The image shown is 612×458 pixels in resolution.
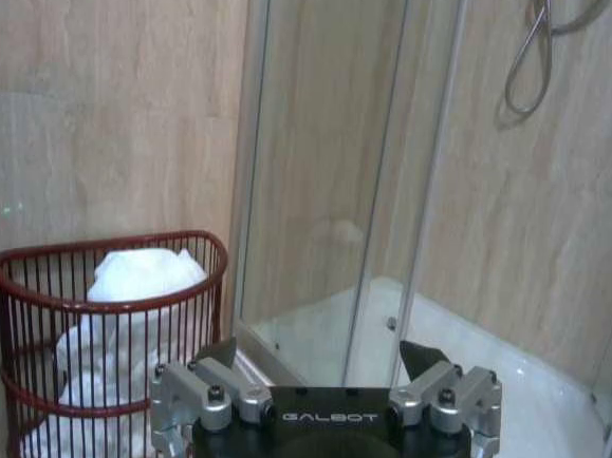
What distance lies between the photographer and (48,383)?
0.635 metres

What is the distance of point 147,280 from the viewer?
2.097 feet

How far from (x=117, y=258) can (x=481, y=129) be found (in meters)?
1.225

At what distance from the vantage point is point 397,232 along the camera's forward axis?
25.51 inches

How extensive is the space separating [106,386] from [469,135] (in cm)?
128.6

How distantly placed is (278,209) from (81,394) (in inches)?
18.79

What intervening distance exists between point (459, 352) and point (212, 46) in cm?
110.7

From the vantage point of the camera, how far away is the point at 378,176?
0.648m

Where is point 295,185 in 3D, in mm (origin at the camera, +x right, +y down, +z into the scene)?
(-24, -76, 798)

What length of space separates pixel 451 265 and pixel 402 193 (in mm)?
847

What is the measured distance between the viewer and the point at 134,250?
75.1 cm

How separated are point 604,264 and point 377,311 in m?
0.866

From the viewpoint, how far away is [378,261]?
66.9 cm

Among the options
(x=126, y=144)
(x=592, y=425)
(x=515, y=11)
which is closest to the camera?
(x=126, y=144)

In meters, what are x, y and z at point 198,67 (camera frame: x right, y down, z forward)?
(-0.239, -0.271, 0.767)

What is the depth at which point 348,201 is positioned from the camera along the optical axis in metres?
0.699

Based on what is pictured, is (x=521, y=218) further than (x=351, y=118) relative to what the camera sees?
Yes

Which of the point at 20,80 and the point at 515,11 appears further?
the point at 515,11

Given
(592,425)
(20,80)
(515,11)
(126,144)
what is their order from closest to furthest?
(20,80) < (126,144) < (592,425) < (515,11)

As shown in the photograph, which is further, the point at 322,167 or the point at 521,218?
the point at 521,218

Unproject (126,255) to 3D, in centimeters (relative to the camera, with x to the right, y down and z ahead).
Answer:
(-35.8, 4.0, 68.2)

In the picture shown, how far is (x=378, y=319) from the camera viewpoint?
0.682 metres

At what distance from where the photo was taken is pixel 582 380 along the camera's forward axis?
109.7cm
